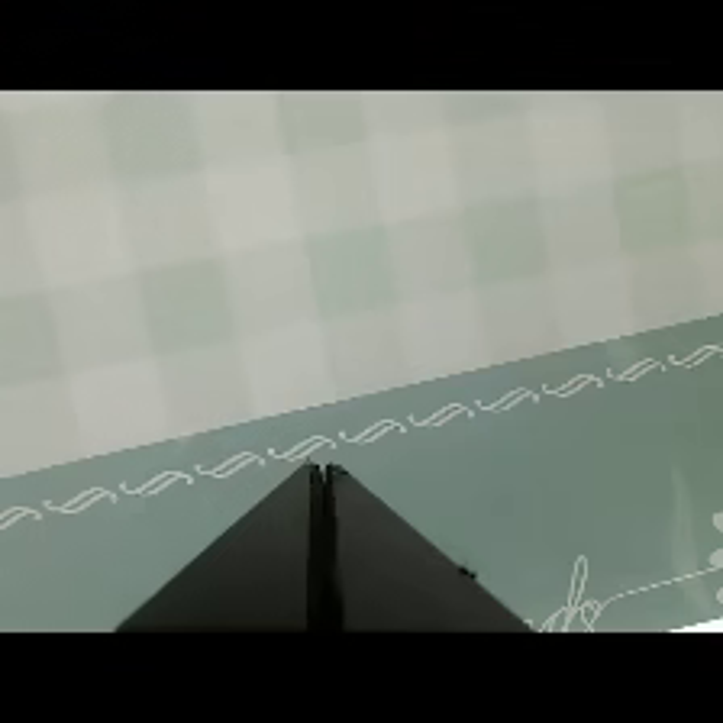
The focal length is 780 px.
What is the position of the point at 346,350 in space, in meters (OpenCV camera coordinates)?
(0.005, -0.011, 0.373)

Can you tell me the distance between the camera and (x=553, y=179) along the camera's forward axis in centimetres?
38.2

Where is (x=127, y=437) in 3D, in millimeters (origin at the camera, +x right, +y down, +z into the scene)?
(-97, 29, 359)

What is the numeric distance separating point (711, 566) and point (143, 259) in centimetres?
33.1

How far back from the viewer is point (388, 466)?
1.248 feet

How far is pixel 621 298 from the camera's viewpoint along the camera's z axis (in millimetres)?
393

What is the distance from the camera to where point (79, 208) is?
0.35 m

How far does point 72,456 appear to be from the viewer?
1.167 feet

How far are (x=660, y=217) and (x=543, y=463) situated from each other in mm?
138

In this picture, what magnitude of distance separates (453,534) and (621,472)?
3.71 inches

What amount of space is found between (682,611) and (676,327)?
0.15m

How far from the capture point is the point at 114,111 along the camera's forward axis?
346 millimetres

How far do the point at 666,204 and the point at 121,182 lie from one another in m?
0.27

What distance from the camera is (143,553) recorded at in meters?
0.36

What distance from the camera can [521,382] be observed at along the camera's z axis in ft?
1.28

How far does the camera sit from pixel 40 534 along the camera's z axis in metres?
0.36

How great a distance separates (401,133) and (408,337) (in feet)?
0.32

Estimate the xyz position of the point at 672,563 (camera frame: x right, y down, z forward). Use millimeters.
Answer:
(177, 100, 408)
